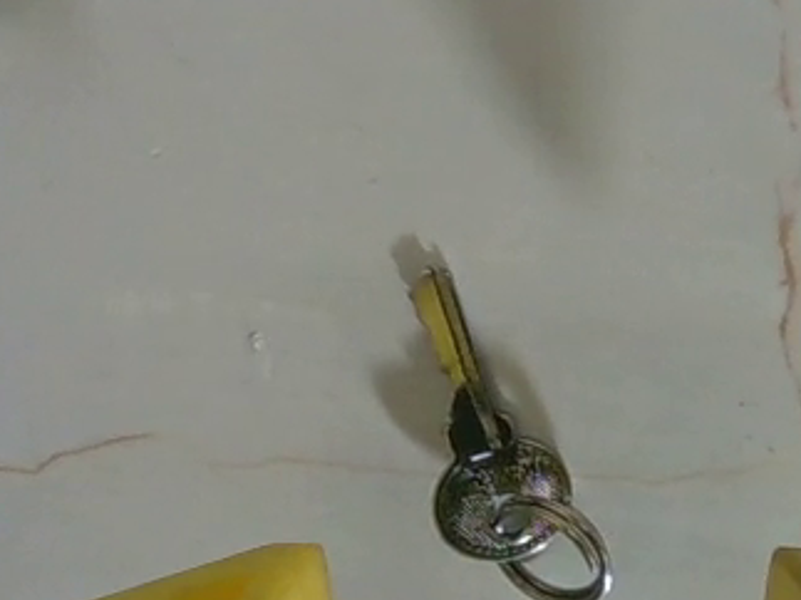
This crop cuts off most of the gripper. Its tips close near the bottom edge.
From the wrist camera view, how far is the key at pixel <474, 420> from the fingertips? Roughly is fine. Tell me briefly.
I'd put it at 2 centimetres.
